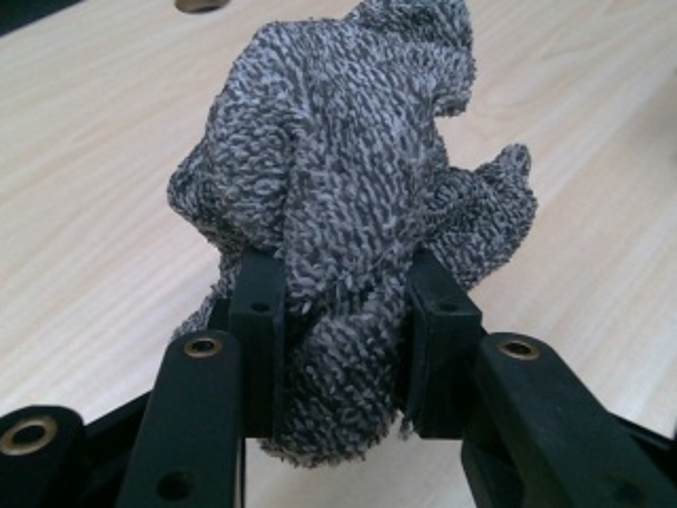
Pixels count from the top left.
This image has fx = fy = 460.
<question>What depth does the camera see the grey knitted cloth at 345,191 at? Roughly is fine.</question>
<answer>8 centimetres</answer>
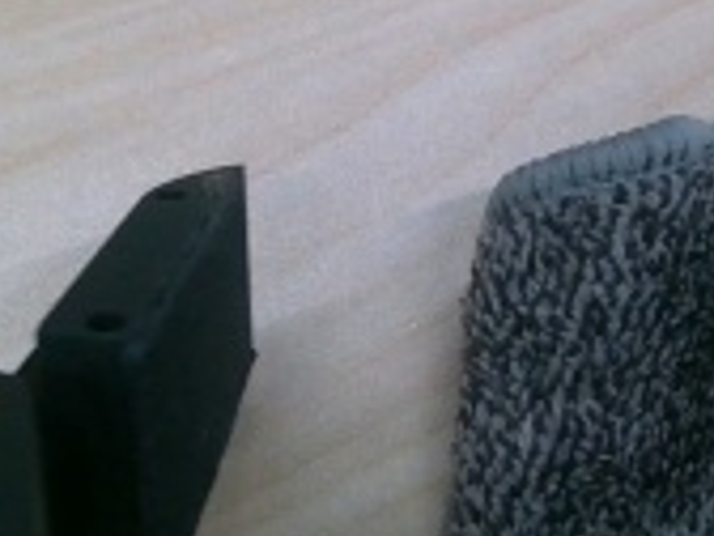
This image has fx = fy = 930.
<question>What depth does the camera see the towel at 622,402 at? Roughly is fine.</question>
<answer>9 centimetres</answer>
